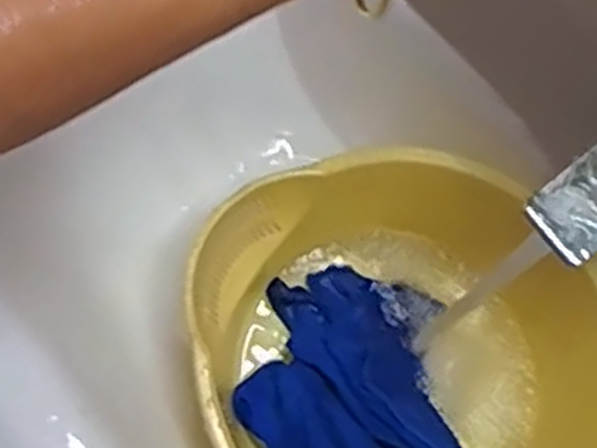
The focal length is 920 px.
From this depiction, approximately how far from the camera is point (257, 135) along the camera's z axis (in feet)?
2.117

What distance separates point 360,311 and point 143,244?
0.507 ft

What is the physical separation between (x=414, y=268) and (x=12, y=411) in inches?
11.01

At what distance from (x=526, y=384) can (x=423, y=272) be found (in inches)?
3.82

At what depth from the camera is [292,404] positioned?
0.568 metres

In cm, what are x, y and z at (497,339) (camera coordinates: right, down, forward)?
(12.9, 7.5, 61.5)

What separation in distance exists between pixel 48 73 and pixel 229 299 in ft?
0.916

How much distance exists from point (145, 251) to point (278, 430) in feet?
0.509

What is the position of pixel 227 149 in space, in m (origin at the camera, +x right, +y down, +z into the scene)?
(-0.051, -0.053, 0.645)

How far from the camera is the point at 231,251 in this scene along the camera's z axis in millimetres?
559

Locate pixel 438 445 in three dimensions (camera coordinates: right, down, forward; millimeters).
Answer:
(84, 133, 568)

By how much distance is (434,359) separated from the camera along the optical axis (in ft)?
2.009

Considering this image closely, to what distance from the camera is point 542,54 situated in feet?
2.018

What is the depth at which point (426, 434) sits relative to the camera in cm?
56.6

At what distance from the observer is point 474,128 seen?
649mm

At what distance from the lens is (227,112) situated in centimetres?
63.6

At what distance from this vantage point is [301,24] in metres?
0.617
